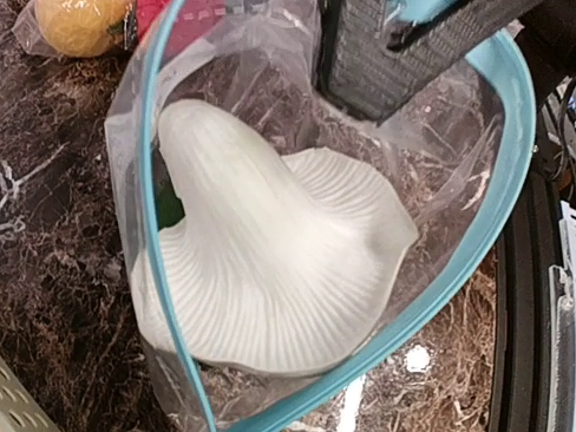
- Depth of the peach-coloured fruit at (80, 2) minus depth of the spot at pixel (174, 163) (cm)? Answer in a sentence.
- Subtracting the depth of the spot at pixel (174, 163) from that of the peach-coloured fruit at (80, 2) gives 13 cm.
- depth of the spot at pixel (418, 294)
Answer in cm. Answer in a sentence.
- Along the camera's viewing axis, the spot at pixel (418, 294) is 9 cm out.
- From the camera's point of view, which is nearer: the spot at pixel (138, 341) or the white ribbed toy food at (274, 264)? Answer in a sentence.
- Of the spot at pixel (138, 341) and the white ribbed toy food at (274, 264), nearest the camera position is the white ribbed toy food at (274, 264).
- Checking: how far is the spot at pixel (386, 138) from my camera right now (cm)? Answer in a sentence.
- The depth of the spot at pixel (386, 138) is 10 cm.
- How far off is the spot at pixel (262, 277) from whoever took this picture (cm)? Answer in a sentence.
- Along the camera's viewing axis, the spot at pixel (262, 277) is 9 cm out.
- In this picture, how far from the camera is the spot at pixel (290, 336) (cm)? Answer in a sentence.
- The camera sees the spot at pixel (290, 336) at a depth of 9 cm.
- Give me the depth of the spot at pixel (233, 33). Answer in cm. Answer in a sentence.
- The camera sees the spot at pixel (233, 33) at a depth of 8 cm.
